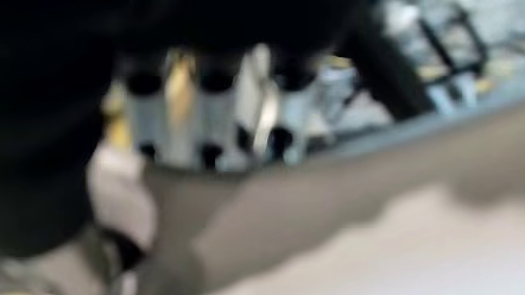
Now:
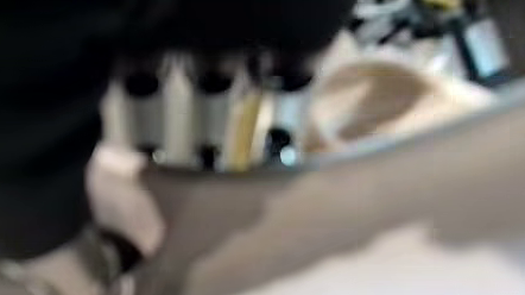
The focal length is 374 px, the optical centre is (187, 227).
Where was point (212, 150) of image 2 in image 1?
on the gripper
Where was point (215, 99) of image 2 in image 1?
on the gripper
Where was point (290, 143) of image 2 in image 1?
on the gripper
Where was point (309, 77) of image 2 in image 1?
on the gripper
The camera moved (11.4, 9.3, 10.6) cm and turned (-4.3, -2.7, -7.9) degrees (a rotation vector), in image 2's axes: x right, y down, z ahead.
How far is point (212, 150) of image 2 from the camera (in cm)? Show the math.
In image 1: it moves with the camera, so can't triangulate
Estimated depth ≈ 13.2 cm
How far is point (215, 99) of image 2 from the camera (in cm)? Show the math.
In image 1: it moves with the camera, so can't triangulate
Estimated depth ≈ 11.4 cm
